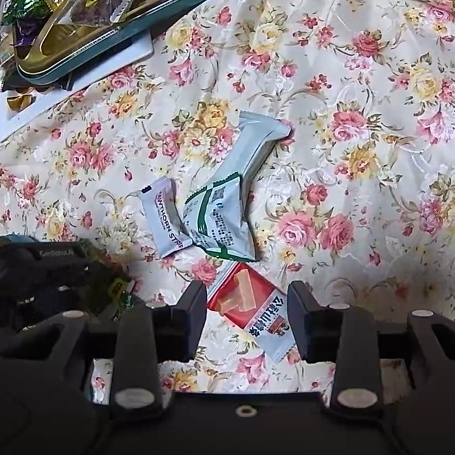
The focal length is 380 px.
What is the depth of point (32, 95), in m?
0.38
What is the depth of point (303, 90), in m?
0.29
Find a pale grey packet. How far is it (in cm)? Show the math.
Pixel: (215, 222)
Endpoints: (214, 256), (251, 112)
Span in pixels = sqrt((251 - 214)^2 + (256 - 112)^2) = 149 px
Real span ≈ 11.1 cm
Depth = focal length * real span / span in pixels = 380 * 11.1 / 149 = 28.3 cm
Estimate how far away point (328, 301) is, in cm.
26.4
